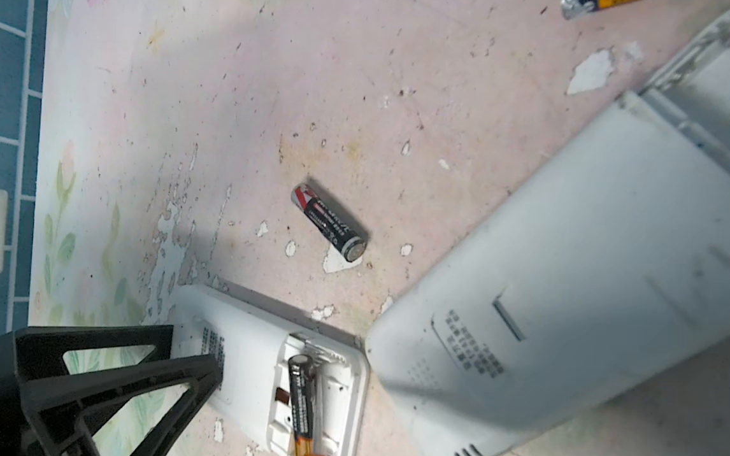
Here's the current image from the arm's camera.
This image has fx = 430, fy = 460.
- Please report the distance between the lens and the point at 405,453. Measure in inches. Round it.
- Roughly 6 in.
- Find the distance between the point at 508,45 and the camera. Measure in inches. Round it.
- Looks like 6 in.
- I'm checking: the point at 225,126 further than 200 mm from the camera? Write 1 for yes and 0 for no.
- 1
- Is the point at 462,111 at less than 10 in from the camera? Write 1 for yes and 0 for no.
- 1
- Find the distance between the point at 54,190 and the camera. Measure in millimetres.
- That's 430 mm.
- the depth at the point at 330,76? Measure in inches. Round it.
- It's about 8 in away.
